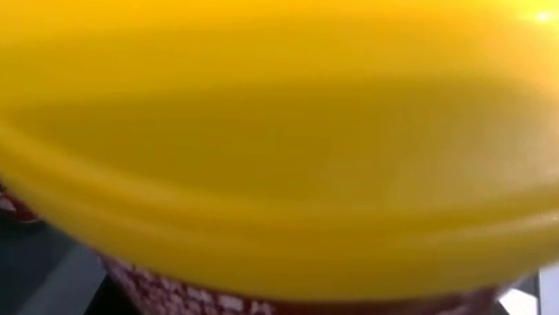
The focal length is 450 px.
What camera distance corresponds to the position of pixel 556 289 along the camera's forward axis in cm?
53.0

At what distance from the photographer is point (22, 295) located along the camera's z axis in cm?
29.4

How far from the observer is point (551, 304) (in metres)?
0.511

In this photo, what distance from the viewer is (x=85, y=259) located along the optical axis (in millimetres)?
327

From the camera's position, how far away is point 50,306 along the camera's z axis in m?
0.292

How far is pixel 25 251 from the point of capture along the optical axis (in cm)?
31.8

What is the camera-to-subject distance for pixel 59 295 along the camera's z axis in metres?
0.300
